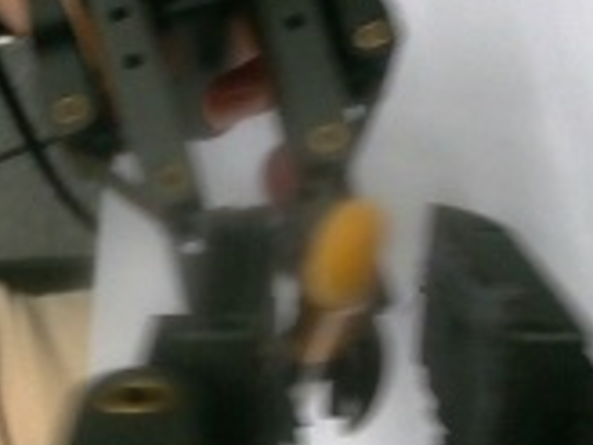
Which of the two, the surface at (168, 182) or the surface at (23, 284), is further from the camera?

Of the surface at (168, 182) and the surface at (23, 284), the one with the larger depth is the surface at (23, 284).

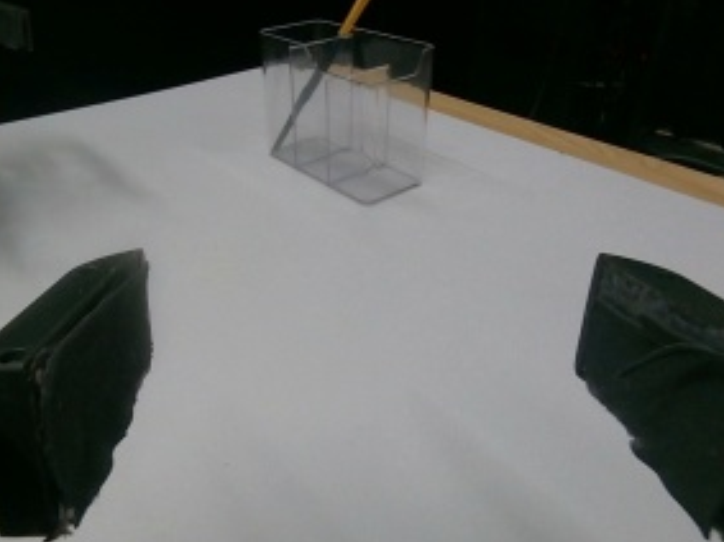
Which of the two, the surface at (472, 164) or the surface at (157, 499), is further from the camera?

Of the surface at (472, 164) and the surface at (157, 499), the one with the larger depth is the surface at (472, 164).

